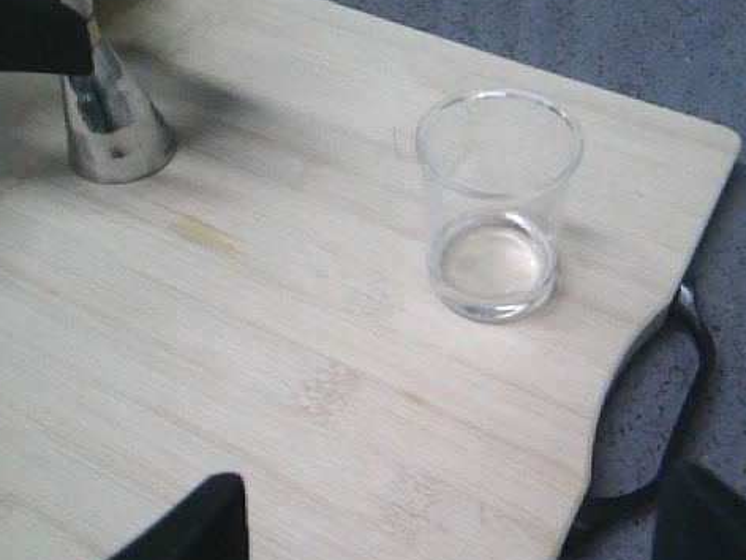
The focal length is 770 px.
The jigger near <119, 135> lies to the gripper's left.
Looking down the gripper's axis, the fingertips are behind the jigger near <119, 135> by 193mm.
